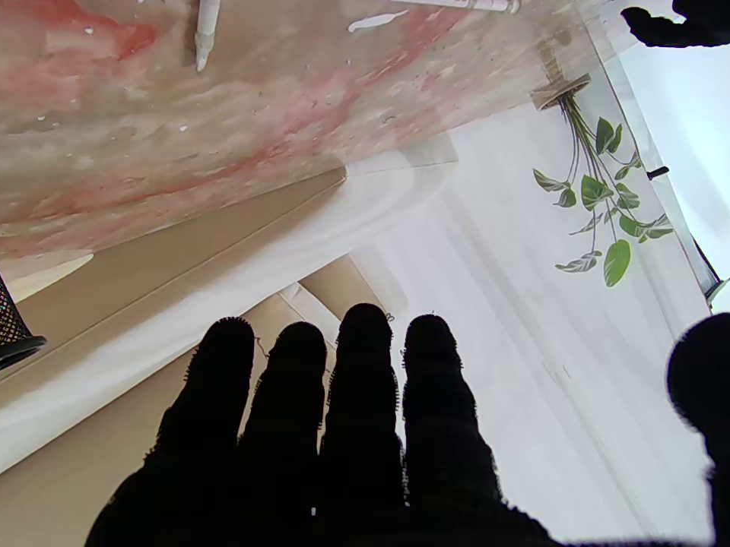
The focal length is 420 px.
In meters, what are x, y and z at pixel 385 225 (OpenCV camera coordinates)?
(0.034, -0.079, 0.682)

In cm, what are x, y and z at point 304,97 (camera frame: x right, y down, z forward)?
(-4.8, -13.9, 32.7)

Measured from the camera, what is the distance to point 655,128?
1030mm

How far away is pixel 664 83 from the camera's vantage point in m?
1.00

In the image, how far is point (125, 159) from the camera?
287mm

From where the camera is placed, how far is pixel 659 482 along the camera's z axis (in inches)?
32.41

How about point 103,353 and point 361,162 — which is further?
point 361,162

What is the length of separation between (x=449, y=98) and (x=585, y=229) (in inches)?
21.15

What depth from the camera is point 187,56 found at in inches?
8.26

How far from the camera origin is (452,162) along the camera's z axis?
778mm

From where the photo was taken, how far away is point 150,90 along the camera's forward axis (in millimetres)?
222

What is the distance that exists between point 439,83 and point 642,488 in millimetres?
839

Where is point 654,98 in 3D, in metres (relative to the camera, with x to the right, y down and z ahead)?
(0.703, -0.426, 1.008)

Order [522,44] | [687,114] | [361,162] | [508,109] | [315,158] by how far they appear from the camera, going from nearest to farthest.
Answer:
[522,44], [315,158], [361,162], [508,109], [687,114]

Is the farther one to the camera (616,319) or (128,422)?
(616,319)

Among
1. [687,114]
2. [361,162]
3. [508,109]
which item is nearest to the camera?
[361,162]

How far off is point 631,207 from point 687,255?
242 millimetres

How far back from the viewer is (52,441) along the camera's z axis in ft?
1.36

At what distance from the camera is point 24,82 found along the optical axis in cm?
17.3

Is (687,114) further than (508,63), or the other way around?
(687,114)

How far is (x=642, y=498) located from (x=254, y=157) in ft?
3.02

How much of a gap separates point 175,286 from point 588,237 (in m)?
0.82

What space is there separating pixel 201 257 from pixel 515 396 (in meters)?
0.55
